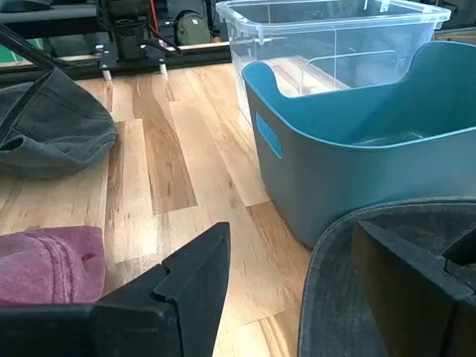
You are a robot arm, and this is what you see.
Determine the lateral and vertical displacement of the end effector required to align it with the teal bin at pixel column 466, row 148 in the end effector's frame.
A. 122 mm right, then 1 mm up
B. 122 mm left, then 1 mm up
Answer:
A
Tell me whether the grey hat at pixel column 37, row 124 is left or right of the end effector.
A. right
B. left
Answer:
B
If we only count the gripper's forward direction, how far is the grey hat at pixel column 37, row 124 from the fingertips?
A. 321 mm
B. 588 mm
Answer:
A
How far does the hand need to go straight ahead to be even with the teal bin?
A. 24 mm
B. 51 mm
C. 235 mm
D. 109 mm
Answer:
D
